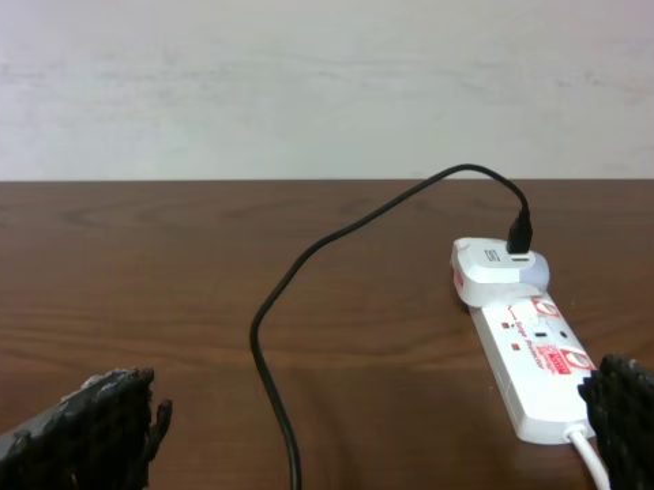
the white adapter distance from fingertips: 26.5 centimeters
fingertips → the socket: 24.1 centimeters
